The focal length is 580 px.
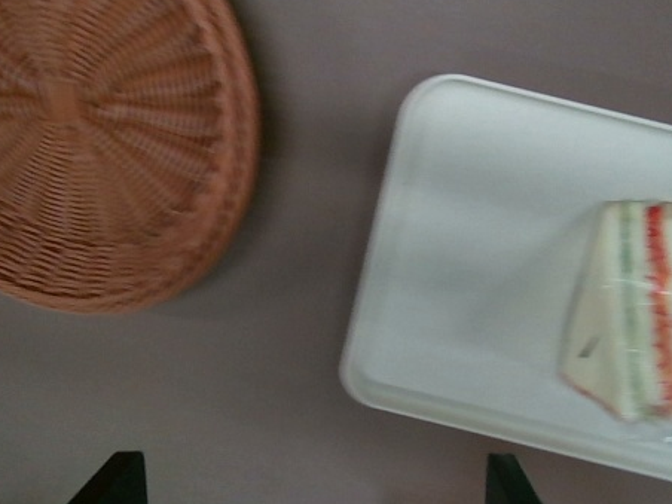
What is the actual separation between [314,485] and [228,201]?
0.29 m

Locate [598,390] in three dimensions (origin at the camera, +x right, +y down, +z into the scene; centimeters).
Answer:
(17.1, 9.0, 36.5)

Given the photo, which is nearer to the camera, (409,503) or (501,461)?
(501,461)

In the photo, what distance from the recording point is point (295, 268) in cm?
44.7

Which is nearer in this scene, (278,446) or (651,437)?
(651,437)

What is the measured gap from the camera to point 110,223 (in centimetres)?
44.7

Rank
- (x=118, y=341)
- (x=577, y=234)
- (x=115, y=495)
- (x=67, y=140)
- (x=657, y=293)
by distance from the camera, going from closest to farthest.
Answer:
(x=115, y=495)
(x=657, y=293)
(x=577, y=234)
(x=67, y=140)
(x=118, y=341)

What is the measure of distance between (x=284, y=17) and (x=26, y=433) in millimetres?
460

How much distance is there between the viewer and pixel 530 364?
17.41 inches

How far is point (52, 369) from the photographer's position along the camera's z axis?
52.7 centimetres

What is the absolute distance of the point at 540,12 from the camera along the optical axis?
355mm

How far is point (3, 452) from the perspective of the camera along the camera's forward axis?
57.7 cm

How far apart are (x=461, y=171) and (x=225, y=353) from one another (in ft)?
0.81

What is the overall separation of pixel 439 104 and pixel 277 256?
0.16m

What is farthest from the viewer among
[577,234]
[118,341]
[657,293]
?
[118,341]

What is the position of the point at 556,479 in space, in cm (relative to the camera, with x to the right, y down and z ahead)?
(19.0, 19.6, 47.8)

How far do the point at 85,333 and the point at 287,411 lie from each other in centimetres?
18.7

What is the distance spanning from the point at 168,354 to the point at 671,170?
41.2 cm

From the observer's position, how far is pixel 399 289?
43.7 cm

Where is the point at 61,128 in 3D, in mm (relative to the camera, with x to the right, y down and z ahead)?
(-196, -88, 424)

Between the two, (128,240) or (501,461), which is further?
(128,240)

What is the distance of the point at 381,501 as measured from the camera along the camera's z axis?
52.0cm

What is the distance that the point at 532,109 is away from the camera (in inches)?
14.76
